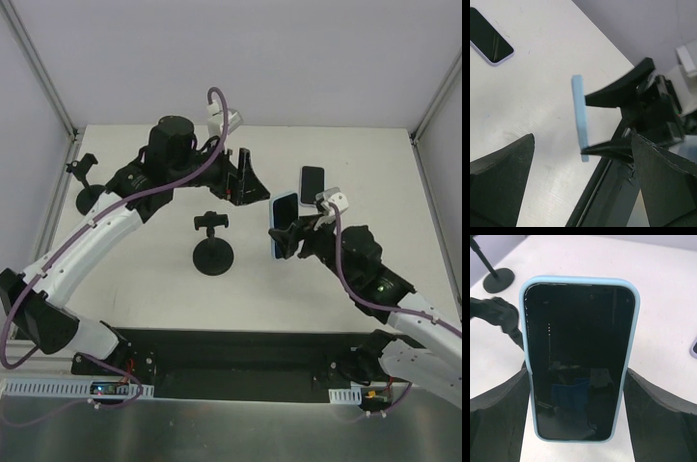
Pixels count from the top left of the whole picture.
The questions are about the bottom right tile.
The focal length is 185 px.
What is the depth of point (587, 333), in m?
0.12
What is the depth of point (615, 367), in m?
0.14
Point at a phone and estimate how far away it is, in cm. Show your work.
Location: (579, 358)
Edges: (525, 358), (629, 358)
Size in pixels = 629 − 525 = 104 px
Physical size ≈ 7.5 cm
Depth = focal length × physical size ÷ size in pixels = 185 × 7.5 ÷ 104 = 13.3 cm
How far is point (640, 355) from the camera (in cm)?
38.8
